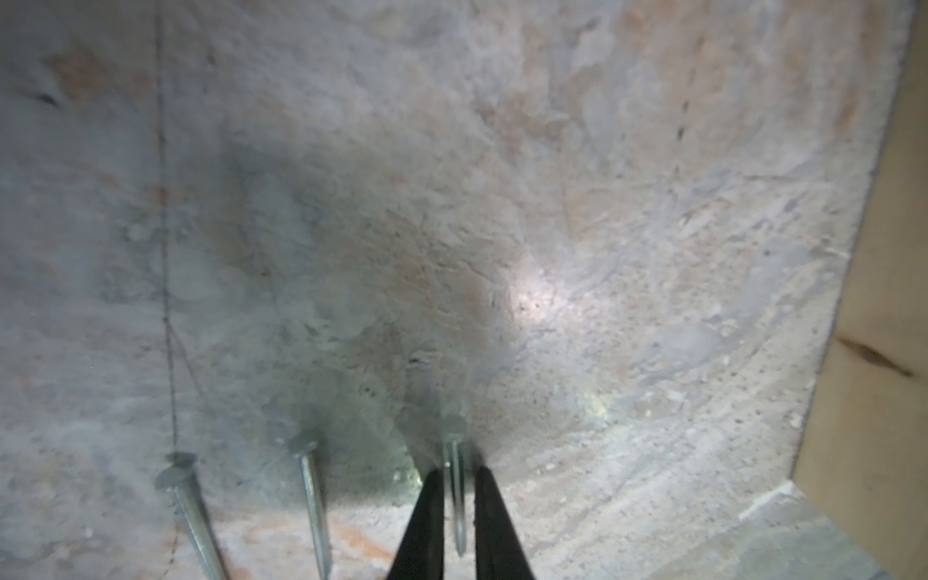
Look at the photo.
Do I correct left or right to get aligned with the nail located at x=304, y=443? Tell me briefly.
Relative to my fingers, the nail located at x=304, y=443 is on my left.
